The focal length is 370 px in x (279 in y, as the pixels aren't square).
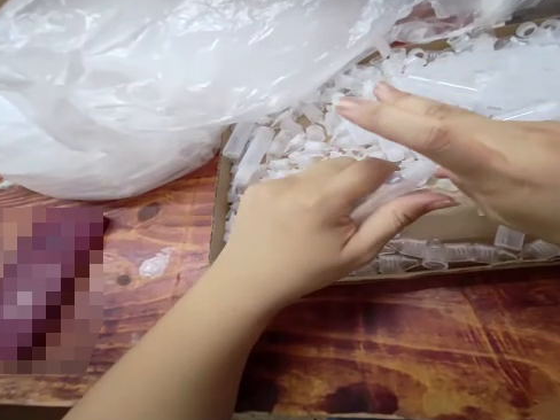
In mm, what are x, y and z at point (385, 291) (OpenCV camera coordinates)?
(78, 77, 272)

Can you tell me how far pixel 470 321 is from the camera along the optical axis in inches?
9.64

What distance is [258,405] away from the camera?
0.887 ft

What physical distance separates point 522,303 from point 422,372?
3.44 inches

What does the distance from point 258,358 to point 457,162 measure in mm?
237

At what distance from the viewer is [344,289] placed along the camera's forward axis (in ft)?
0.934

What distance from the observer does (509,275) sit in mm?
250

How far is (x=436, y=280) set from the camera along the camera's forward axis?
26.5 cm

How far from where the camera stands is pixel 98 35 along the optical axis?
19.1 cm

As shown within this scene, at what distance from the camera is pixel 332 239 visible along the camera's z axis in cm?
18.6

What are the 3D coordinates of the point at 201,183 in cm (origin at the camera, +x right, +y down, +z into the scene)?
(-7.7, -3.7, 37.5)

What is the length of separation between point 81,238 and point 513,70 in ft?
1.448

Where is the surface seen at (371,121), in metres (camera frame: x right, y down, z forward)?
(0.038, -0.049, 0.145)

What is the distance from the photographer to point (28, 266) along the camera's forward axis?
0.413 m

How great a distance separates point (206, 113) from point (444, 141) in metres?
0.145

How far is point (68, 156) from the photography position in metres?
0.320

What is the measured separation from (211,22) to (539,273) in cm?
29.0
